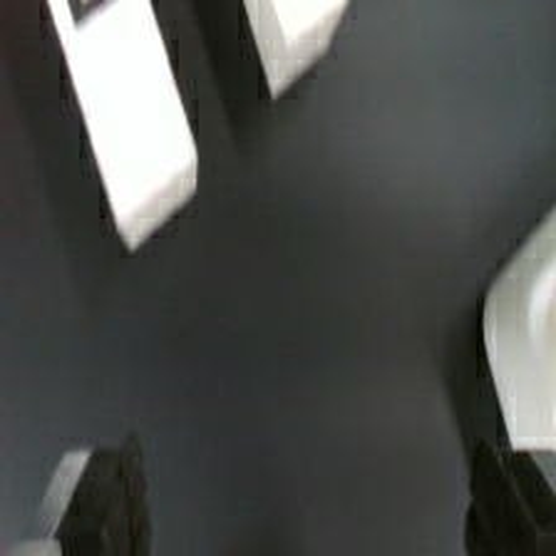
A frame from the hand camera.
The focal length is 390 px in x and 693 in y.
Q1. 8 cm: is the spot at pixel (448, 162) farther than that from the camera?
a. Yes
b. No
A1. a

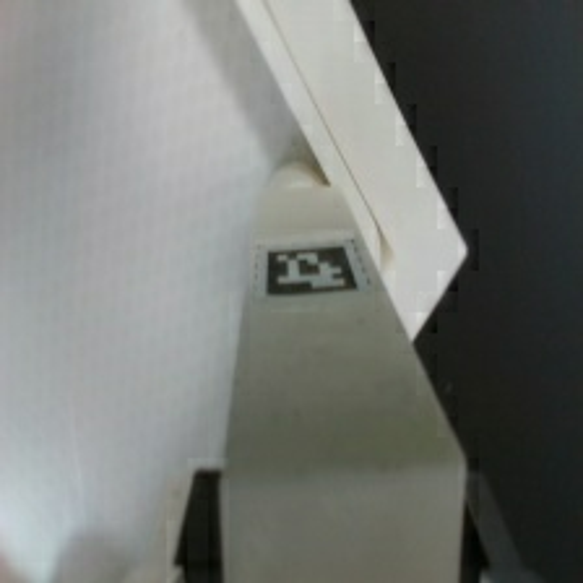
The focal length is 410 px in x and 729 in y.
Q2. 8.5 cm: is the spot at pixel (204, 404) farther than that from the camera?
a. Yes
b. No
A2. a

